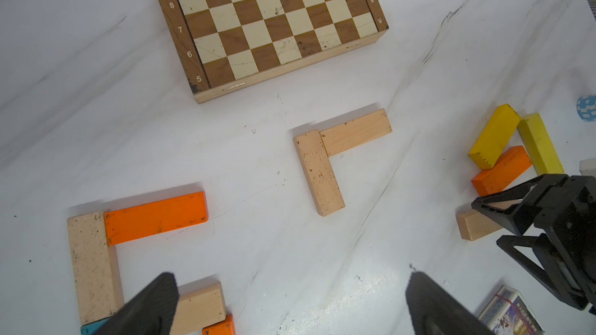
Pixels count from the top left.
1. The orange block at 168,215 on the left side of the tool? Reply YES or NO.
YES
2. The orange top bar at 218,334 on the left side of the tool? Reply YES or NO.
YES
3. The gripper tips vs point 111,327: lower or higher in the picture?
In the picture, the gripper tips appear higher than point 111,327.
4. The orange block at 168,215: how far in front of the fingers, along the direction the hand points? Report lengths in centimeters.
12.2 cm ahead.
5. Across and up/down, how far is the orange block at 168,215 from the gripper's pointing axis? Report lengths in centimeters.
Go 12.2 cm left and 7.2 cm down.
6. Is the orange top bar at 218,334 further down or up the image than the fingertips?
In the image, the orange top bar at 218,334 appears further down.
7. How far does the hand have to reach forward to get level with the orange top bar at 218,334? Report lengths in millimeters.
70 mm.
